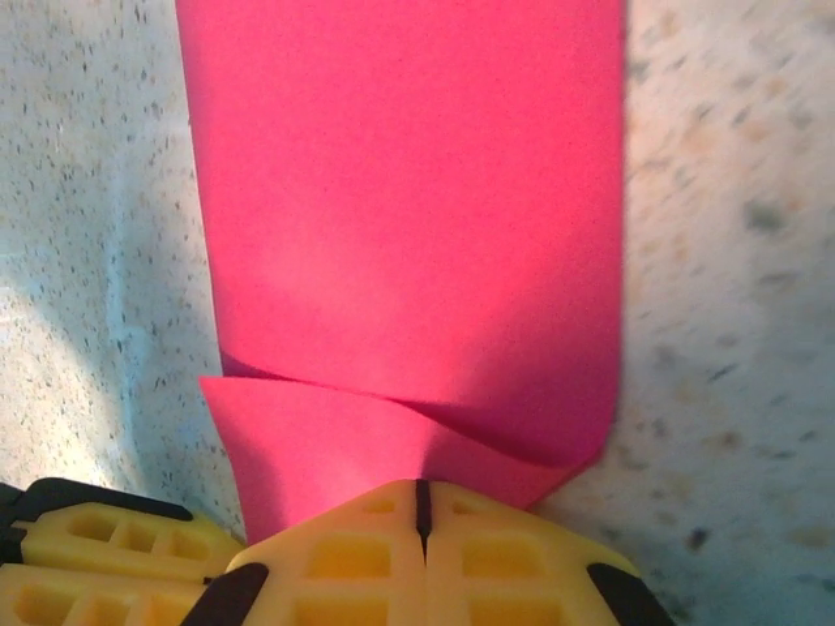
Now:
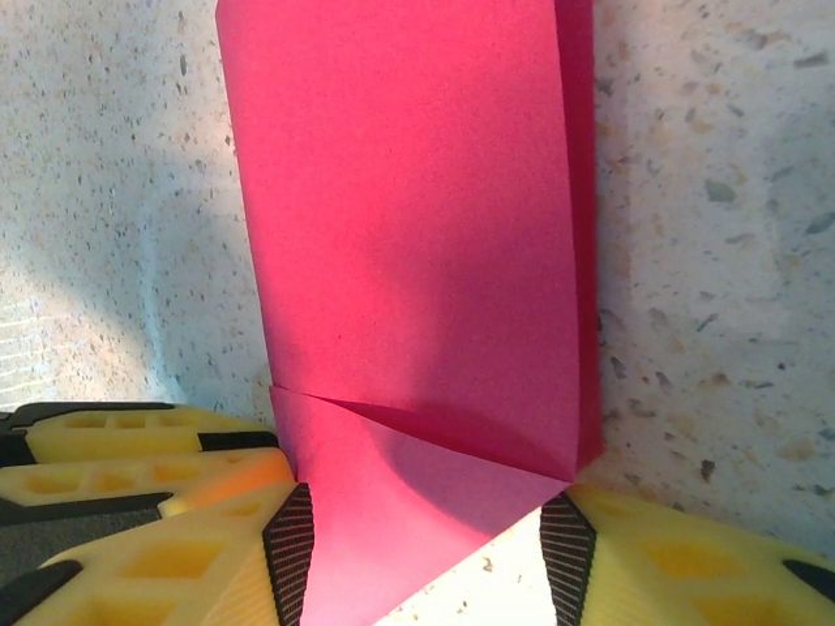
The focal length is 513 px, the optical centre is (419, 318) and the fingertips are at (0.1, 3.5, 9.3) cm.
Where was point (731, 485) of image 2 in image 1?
[724, 562]
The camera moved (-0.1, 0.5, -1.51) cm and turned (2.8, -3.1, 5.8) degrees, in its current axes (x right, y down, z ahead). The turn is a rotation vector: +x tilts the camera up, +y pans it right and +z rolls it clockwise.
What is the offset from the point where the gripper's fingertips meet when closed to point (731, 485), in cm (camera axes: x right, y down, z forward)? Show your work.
Same point in image 1: (724, 562)
Lens distortion: small
Corrected for the turn = (724, 562) rotated by (-2.8, 3.1, -5.8) degrees = (797, 567)
Shift in y = 567 - 485 = 82 px
Pixels from centre = 567 - 318 = 249 px
Depth = (focal length * move down - pixels from centre * move ahead) / shift = (513 * 0.5 - 249 * (-1.51)) / 82 = (256.5 - (-375.99)) / 82 = 632.49 / 82 = 7.7 cm
Right of the camera = (x - centre x) * depth / focal length = (731 - 419) * 7.7 / 513 = 4.7 cm
Down from the camera = (y - centre y) * depth / focal length = (485 - 318) * 7.7 / 513 = 2.5 cm
From the fingertips = (right, down, depth) - fingertips = (4.7, 2.5, 7.7) - (0.1, 3.5, 9.3) = (4.6, -1.0, -1.6) cm
Is that point where the fingertips would close? maybe
